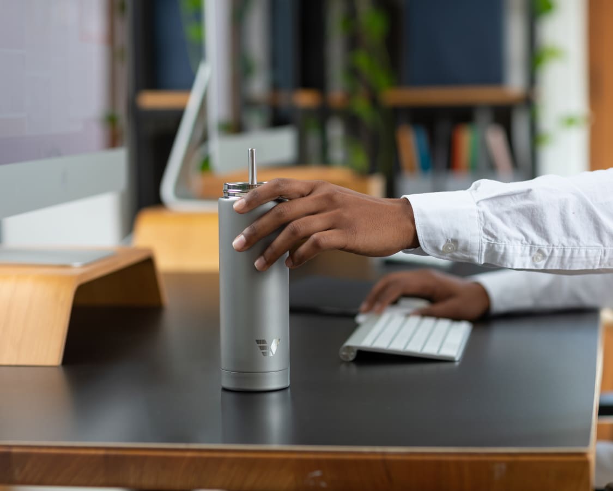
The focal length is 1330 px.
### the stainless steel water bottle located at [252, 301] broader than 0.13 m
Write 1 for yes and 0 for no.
0

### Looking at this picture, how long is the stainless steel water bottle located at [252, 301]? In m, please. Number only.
0.24

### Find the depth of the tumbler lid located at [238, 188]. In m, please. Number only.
1.30

